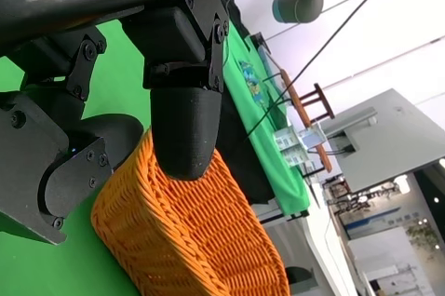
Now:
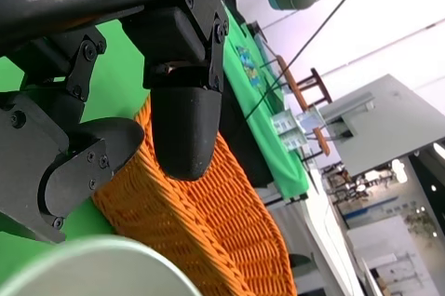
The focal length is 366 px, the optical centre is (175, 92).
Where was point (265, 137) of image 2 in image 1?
[267, 153]
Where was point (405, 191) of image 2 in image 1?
[407, 202]
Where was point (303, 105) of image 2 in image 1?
[306, 121]
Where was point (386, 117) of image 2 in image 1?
[389, 133]
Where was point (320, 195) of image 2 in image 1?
[321, 210]
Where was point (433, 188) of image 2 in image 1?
[436, 200]
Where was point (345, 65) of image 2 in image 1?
[349, 78]
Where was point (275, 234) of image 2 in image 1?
[275, 259]
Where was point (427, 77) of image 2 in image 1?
[431, 91]
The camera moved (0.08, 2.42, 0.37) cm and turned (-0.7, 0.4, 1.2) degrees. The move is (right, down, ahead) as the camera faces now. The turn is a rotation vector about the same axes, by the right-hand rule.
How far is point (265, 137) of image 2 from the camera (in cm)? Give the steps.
In image 1: (267, 153)
Lens distortion: small
Without the rotation = (267, 153) rotated by (0.7, -0.4, -1.2) degrees = (265, 146)
Disparity in y = 146 - 137 = 9 px, too small to triangulate
Estimated depth ~ 90.1 cm
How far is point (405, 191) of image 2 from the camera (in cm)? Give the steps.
In image 1: (407, 202)
Lens distortion: small
Without the rotation = (407, 202) rotated by (0.7, -0.4, -1.2) degrees = (405, 192)
Disparity in y = 192 - 191 = 1 px, too small to triangulate
Estimated depth ~ 489.8 cm
